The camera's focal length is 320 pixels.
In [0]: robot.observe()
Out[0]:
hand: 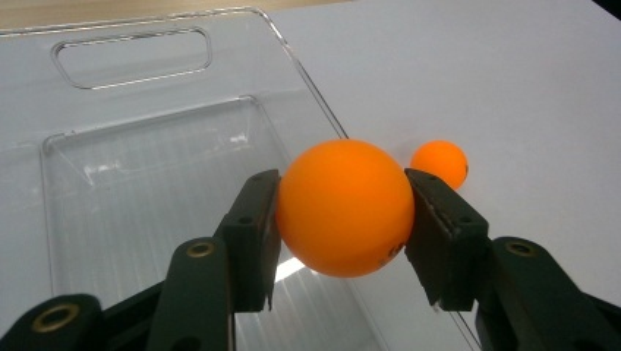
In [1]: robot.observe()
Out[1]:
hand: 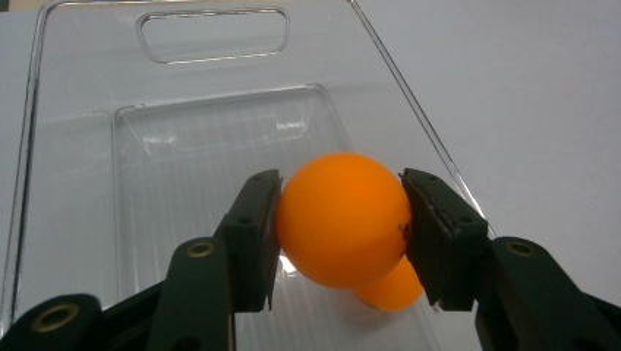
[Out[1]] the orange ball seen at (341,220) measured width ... 0.036 metres
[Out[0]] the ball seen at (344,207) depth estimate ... 0.069 metres
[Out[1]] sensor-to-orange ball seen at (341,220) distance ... 0.079 metres
